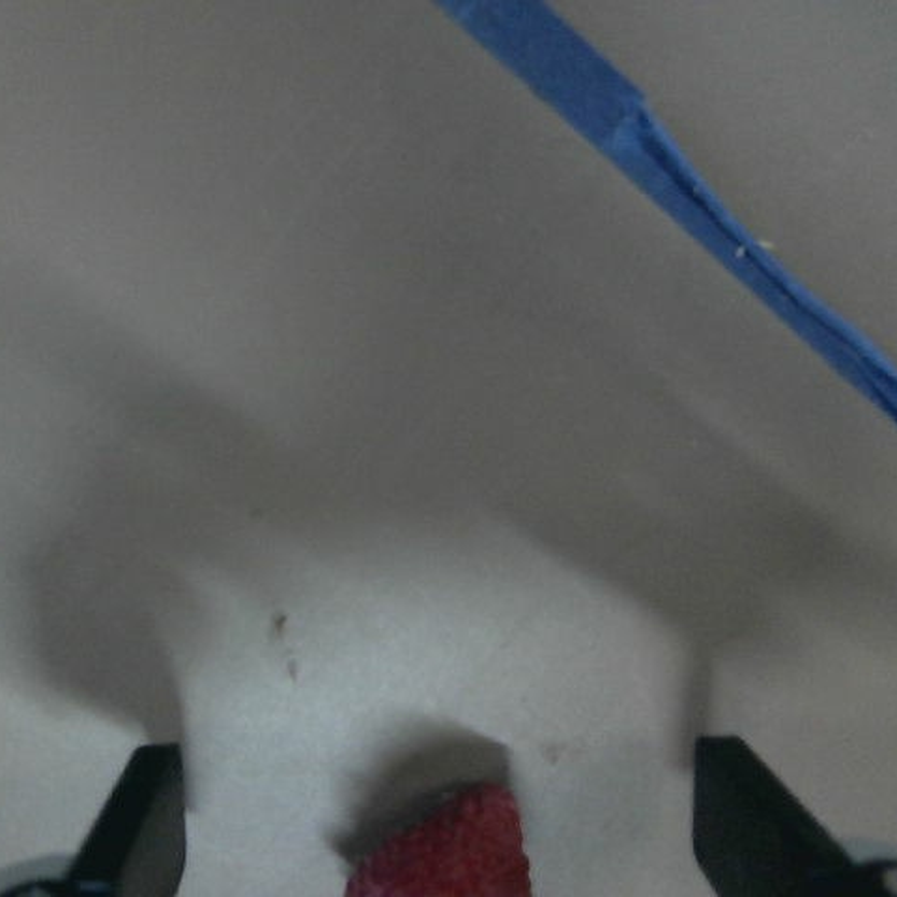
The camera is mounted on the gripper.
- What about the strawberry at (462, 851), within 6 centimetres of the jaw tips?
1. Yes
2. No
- 1
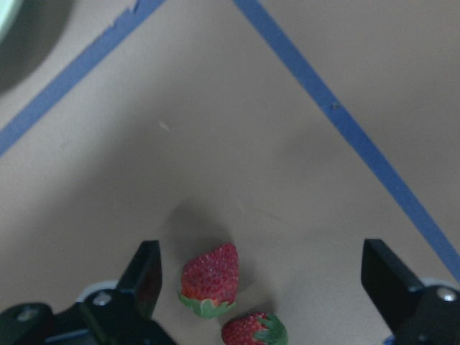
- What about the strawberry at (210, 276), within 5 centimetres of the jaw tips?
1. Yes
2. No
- 1
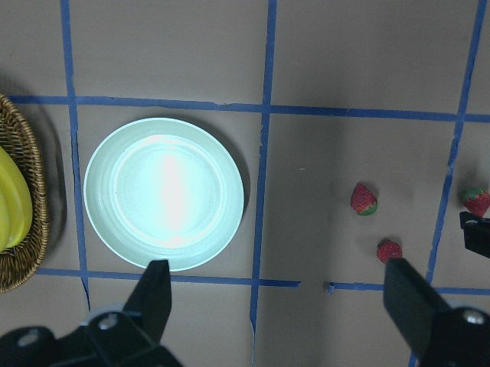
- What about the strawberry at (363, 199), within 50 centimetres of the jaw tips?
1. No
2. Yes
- 2
